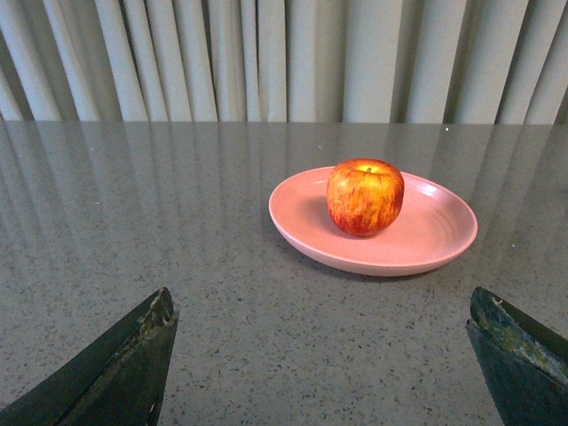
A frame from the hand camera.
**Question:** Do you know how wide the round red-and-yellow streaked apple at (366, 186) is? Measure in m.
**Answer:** ~0.066 m

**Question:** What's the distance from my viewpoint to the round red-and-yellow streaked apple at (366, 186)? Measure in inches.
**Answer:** ~11.5 in

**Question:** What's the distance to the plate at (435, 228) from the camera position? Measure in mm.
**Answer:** ~342 mm

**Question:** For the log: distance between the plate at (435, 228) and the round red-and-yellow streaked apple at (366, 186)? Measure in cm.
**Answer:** ~10.0 cm

